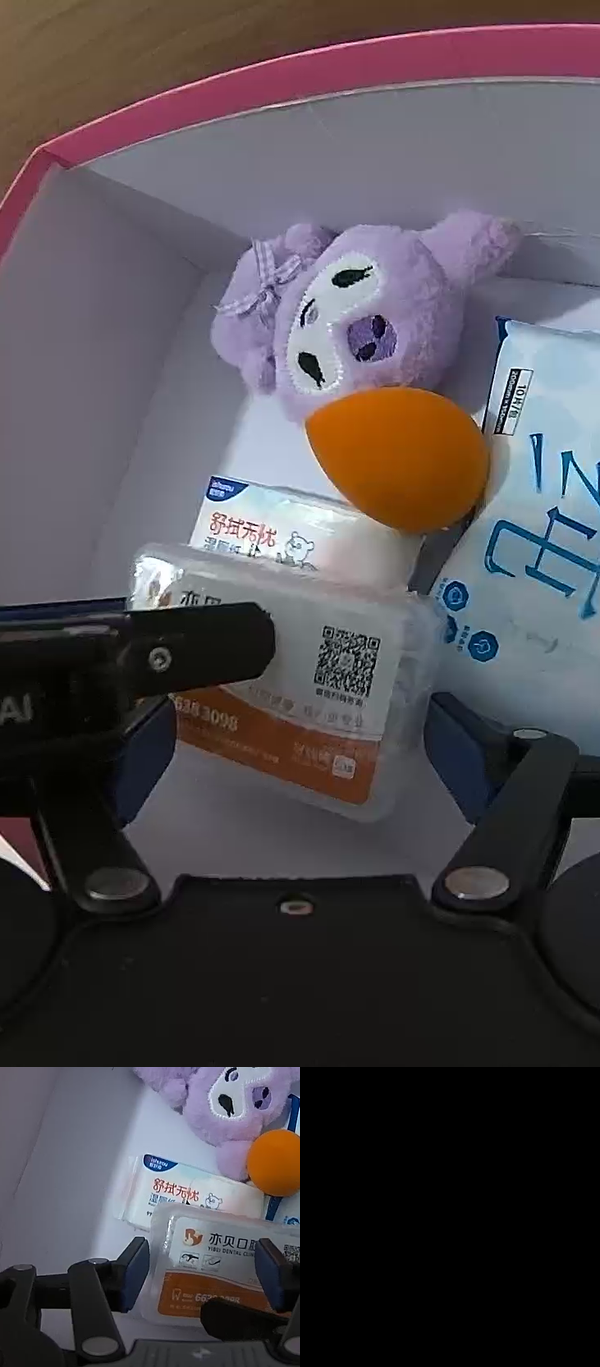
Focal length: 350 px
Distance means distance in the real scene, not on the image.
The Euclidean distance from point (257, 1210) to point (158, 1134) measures 7.8 centimetres.
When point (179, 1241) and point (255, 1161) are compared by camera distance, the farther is point (255, 1161).
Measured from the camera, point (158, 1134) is 21.5 centimetres away.
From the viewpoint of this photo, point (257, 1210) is 19.9 centimetres away.
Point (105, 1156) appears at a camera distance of 21.1 centimetres.
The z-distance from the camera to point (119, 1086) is 21.3 centimetres.
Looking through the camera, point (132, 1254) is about 13.1 centimetres away.
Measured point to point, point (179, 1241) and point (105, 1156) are 8.9 centimetres apart.
